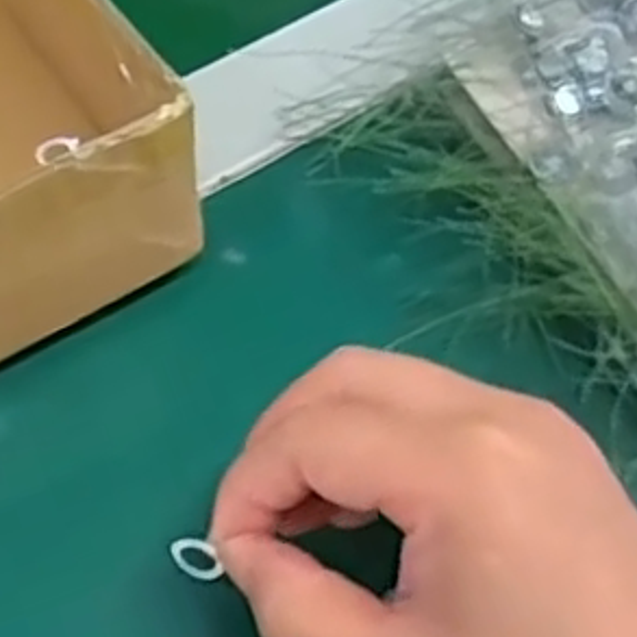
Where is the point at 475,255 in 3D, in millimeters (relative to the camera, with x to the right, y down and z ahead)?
(43, -18, 345)

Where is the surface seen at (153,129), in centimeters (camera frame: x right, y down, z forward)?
(-4.0, -4.6, 28.9)

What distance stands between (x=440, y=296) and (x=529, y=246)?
28mm

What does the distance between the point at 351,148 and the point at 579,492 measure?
0.145 m

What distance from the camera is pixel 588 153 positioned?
1.168 feet

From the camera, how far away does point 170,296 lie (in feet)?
1.145

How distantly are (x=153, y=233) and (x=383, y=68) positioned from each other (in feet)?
0.330

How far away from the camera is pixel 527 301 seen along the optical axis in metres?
0.337

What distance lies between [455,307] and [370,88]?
0.076m

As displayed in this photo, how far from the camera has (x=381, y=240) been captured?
1.173 ft

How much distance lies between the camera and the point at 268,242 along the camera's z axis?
35.8 centimetres

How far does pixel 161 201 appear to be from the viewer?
1.015 ft

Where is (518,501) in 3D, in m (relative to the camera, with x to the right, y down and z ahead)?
(0.037, 0.034, 0.239)

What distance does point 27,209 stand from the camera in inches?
11.07

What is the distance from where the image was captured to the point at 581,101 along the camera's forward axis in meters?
0.360

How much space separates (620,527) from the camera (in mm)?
251

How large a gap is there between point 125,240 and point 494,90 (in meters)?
0.120

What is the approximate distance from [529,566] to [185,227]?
13.6 cm
